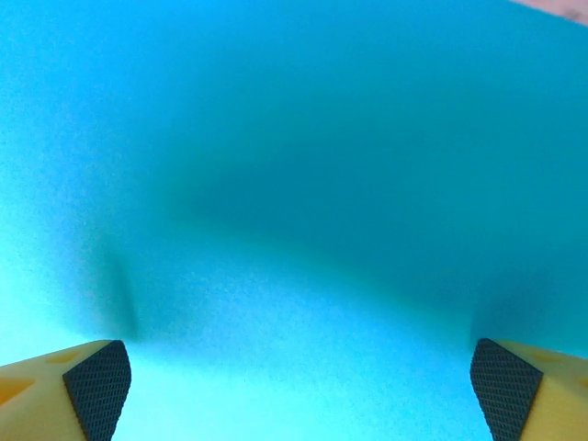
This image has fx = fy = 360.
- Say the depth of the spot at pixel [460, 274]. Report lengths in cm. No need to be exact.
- The range from the camera to the spot at pixel [460, 274] is 9 cm.
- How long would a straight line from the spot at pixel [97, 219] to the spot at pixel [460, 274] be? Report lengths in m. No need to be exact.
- The straight-line distance between the spot at pixel [97, 219] and the spot at pixel [460, 274] is 0.09 m.
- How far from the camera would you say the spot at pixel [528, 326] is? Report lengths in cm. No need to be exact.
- The camera is separated from the spot at pixel [528, 326] by 10 cm.
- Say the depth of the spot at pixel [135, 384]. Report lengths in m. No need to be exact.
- From where the picture was taken, the spot at pixel [135, 384] is about 0.11 m away.
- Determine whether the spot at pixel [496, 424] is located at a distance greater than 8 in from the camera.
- No.
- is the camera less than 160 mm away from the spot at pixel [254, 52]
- Yes.
